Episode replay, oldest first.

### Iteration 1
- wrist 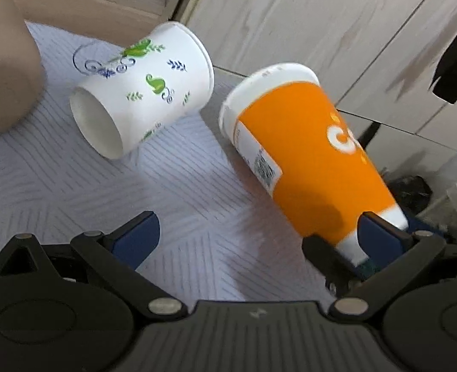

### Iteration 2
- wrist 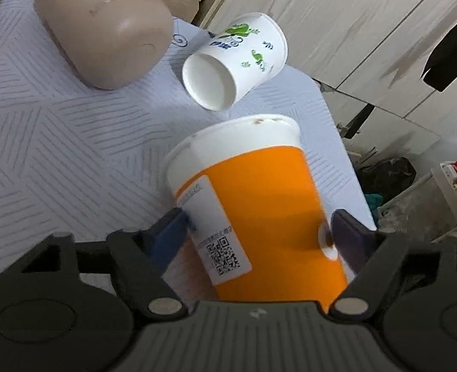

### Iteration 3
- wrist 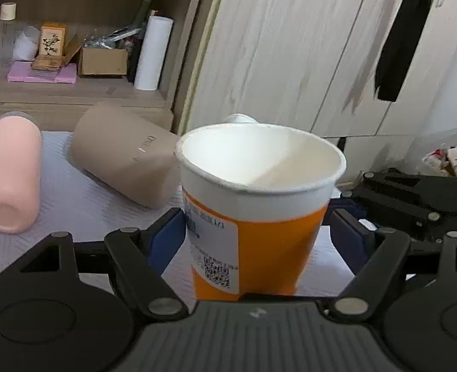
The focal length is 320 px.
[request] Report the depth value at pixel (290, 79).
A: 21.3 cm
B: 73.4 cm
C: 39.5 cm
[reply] B
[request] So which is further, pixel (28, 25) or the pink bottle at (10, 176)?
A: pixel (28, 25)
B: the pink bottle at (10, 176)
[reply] A
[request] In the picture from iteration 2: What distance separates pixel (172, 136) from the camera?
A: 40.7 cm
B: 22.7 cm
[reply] B
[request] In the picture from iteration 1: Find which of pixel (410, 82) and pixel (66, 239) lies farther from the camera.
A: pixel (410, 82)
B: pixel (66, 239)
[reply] A
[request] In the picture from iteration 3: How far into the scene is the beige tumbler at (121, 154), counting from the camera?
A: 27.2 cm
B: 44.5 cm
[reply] A
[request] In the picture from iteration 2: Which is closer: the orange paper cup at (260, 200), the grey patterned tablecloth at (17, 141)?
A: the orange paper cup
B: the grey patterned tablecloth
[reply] A
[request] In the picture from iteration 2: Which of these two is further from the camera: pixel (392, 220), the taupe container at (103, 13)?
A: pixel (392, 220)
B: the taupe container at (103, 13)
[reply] A
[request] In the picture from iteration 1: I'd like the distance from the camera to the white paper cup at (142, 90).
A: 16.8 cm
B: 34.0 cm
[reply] A
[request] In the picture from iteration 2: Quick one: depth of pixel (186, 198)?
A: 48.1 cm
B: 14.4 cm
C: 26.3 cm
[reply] B
